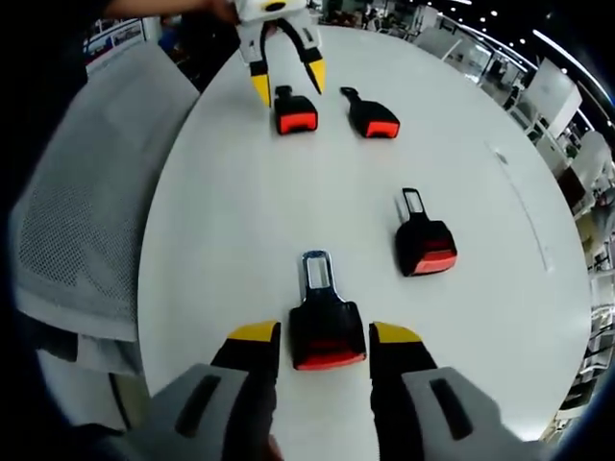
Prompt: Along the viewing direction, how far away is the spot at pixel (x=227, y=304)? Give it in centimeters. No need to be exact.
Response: 15cm

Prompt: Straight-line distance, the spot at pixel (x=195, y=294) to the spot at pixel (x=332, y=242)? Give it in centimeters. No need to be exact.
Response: 13cm

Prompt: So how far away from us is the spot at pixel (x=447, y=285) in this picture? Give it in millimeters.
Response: 163mm

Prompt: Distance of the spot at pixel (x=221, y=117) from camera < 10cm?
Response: No

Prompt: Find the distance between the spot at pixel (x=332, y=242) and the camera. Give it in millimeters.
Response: 174mm

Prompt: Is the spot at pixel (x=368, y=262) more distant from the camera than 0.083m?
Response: Yes

